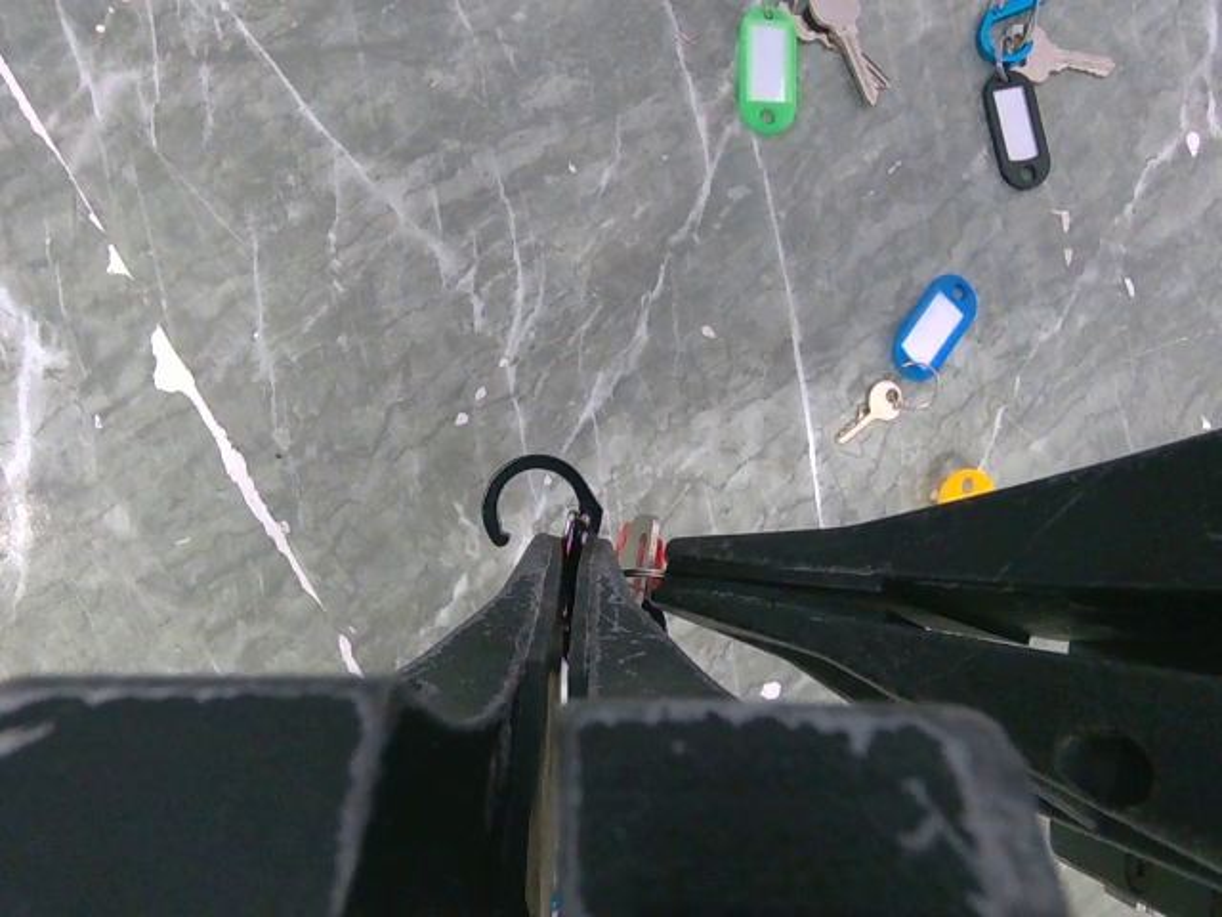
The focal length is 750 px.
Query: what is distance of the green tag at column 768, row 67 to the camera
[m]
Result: 0.279 m
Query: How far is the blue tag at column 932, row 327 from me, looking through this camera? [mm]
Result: 285 mm
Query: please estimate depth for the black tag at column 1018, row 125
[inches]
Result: 11.8 in
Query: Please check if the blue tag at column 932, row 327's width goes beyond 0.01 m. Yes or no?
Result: yes
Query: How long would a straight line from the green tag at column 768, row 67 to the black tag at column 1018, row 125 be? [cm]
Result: 10.9 cm
